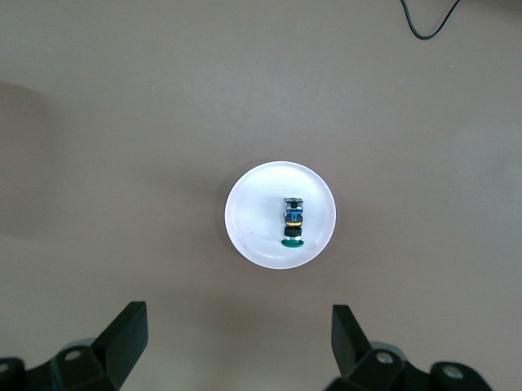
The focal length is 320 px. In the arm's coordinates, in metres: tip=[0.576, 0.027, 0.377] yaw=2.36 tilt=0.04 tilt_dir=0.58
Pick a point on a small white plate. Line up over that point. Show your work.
Small white plate: at (254, 209)
Going straight down, the gripper lands at: (256, 197)
Gap right in the image ≈ -0.003 m
Gap up in the image ≈ -0.021 m
Image right, in the arm's axes = (cos(yaw), sin(yaw)) = (cos(2.36), sin(2.36)) = (-0.710, 0.704)
Image up, in the arm's axes = (-sin(yaw), cos(yaw)) = (-0.704, -0.710)
Move = gap right × image right + gap up × image up = -0.003 × (-0.710, 0.704) + (-0.021) × (-0.704, -0.710) = (0.017, 0.013) m
Goal = tip + move = (0.576, 0.027) + (0.017, 0.013) = (0.593, 0.040) m
Distance to move = √(0.017² + 0.013²) = 0.021 m
Lined up before moving (within 0.02 m)? 0.021 ≥ 0.02, so no
